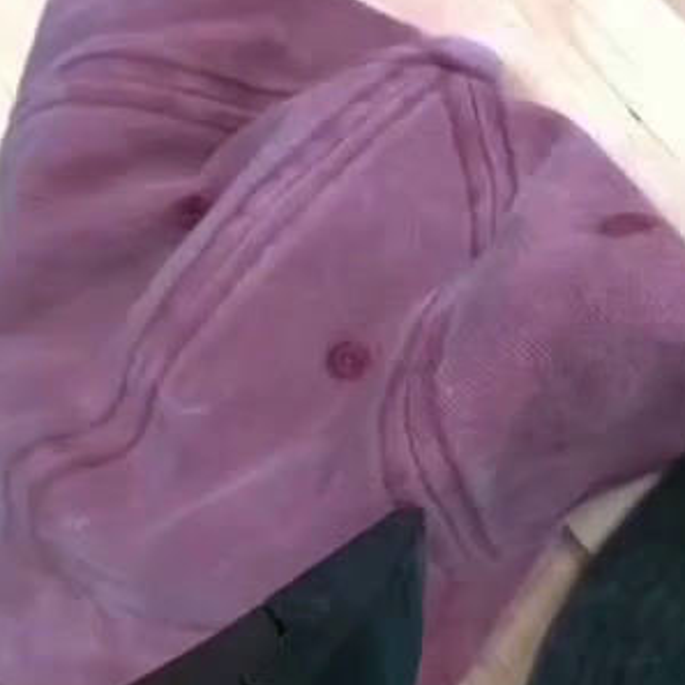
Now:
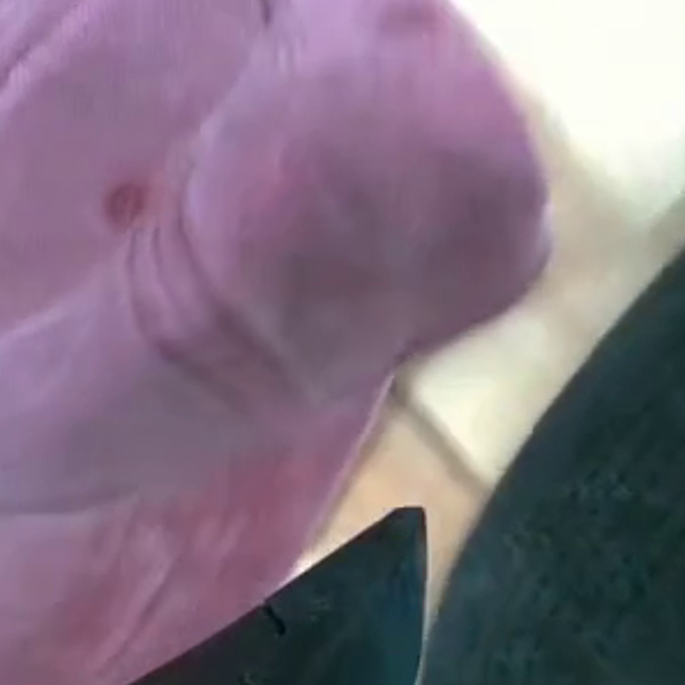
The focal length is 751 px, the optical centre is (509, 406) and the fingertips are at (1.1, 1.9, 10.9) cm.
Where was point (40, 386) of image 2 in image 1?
[287, 526]
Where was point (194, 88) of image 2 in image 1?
[407, 259]
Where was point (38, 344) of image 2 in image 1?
[274, 486]
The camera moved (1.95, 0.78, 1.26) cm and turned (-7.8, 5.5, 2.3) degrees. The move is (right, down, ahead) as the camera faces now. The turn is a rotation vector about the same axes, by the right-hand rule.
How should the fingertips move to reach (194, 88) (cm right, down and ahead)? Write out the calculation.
In image 1: (407, 259)
Lens distortion: small
With the camera's turn undone = (407, 259) rotated by (7.8, -5.5, -2.3) degrees = (319, 151)
Parallax in x = 319 - 194 = 125 px
Pixels from centre = 319 - 509 = -190 px
Depth = (focal length × move right - pixels from centre × move ahead) / parallax = (751 × 1.95 - (-190) × 1.26) / 125 = (1464.45 - (-239.4)) / 125 = 1703.85 / 125 = 13.6 cm
Right of the camera = (x - centre x) × depth / focal length = (194 - 509) × 13.6 / 751 = -5.7 cm
Down from the camera = (y - centre y) × depth / focal length = (88 - 406) × 13.6 / 751 = -5.8 cm
From the fingertips = (right, down, depth) - fingertips = (-5.7, -5.8, 13.6) - (1.1, 1.9, 10.9) = (-6.8, -7.7, 2.7) cm
Would closing now pinch that exact spot? no
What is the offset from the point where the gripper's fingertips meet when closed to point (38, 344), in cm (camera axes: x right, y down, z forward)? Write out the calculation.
In image 1: (274, 486)
Lens distortion: small
With the camera's turn undone = (274, 486) rotated by (7.8, -5.5, -2.3) degrees = (195, 396)
Parallax in x = 195 - 38 = 157 px
Pixels from centre = 195 - 509 = -314 px
Depth = (focal length × move right - pixels from centre × move ahead) / parallax = (751 × 1.95 - (-314) × 1.26) / 157 = (1464.45 - (-395.64)) / 157 = 1860.09 / 157 = 11.8 cm
Right of the camera = (x - centre x) × depth / focal length = (38 - 509) × 11.8 / 751 = -7.4 cm
Down from the camera = (y - centre y) × depth / focal length = (344 - 406) × 11.8 / 751 = -1.0 cm
From the fingertips = (right, down, depth) - fingertips = (-7.4, -1.0, 11.8) - (1.1, 1.9, 10.9) = (-8.5, -2.9, 0.9) cm
Would closing now pinch that exact spot? no
